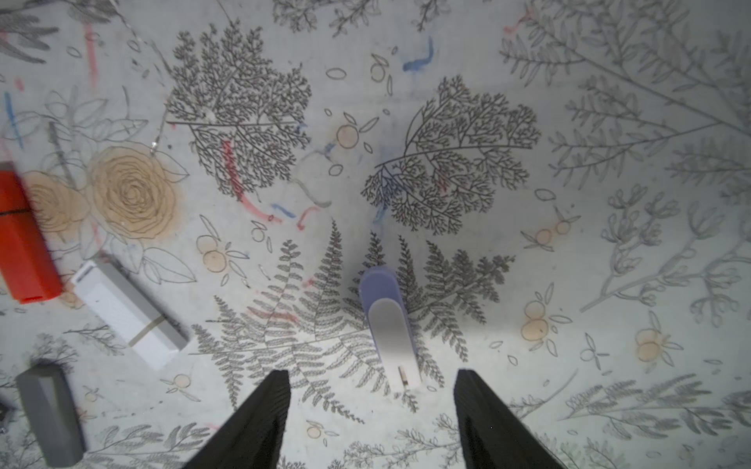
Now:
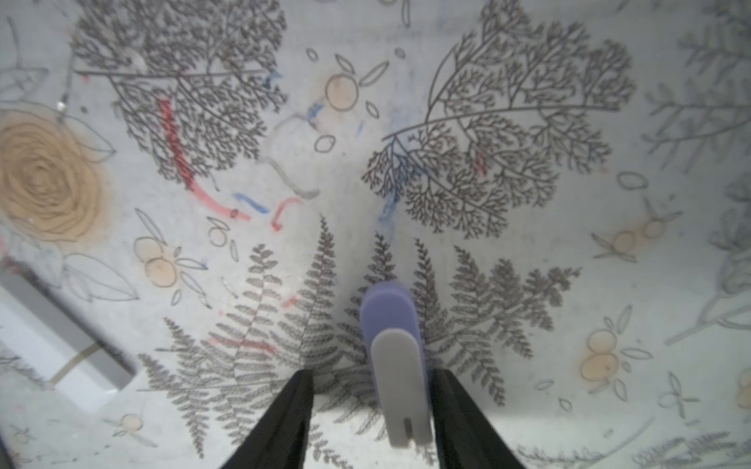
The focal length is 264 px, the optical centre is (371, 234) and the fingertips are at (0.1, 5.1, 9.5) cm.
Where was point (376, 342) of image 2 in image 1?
[372, 309]
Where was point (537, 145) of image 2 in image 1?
[479, 171]
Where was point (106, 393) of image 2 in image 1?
[170, 352]
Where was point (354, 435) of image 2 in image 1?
[355, 388]
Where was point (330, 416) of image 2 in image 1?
[337, 372]
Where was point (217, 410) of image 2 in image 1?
[250, 370]
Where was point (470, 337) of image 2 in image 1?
[440, 308]
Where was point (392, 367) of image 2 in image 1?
[385, 327]
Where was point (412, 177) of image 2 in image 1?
[396, 192]
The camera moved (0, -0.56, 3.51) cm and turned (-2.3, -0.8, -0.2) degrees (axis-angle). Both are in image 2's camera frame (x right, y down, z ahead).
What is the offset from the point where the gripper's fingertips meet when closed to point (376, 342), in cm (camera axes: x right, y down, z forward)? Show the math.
Match in image 1: (372, 309)
Lens distortion: small
Without the rotation = (372, 309) rotated by (2.3, 0.8, 0.2) degrees = (375, 298)
Parallax in y = 298 − 342 = -44 px
Pixels from centre = 298 − 234 = 64 px
Depth = (focal length × move down − pixels from centre × move ahead) ÷ parallax = (264 × (-0.56) − 64 × 3.51) ÷ (-44) = (-147.84 − 224.64) ÷ (-44) = -372.48 ÷ (-44) = 8.5 cm
Right of the camera ≈ 0.2 cm
Down from the camera ≈ 3.3 cm
From the fingertips = (right, down, depth) − fingertips = (0.2, 3.3, 8.5) − (0.1, 5.1, 9.5) = (0.1, -1.8, -1.0) cm
Between the fingers? no
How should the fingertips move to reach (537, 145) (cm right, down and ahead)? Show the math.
Match in image 1: (479, 171)
Lens distortion: small
Without the rotation = (479, 171) rotated by (2.3, 0.8, 0.2) degrees = (485, 160)
Parallax in x = 485 − 537 = -52 px
Pixels from centre = 485 − 371 = 114 px
Depth = (focal length × move right − pixels from centre × move ahead) ÷ parallax = (264 × 0 − 114 × 3.51) ÷ (-52) = (0 − 400.14) ÷ (-52) = -400.14 ÷ (-52) = 7.7 cm
Right of the camera ≈ 4.8 cm
Down from the camera ≈ -2.4 cm
From the fingertips = (right, down, depth) − fingertips = (4.8, -2.4, 7.7) − (0.1, 5.1, 9.5) = (4.7, -7.5, -1.8) cm
Between the fingers? no
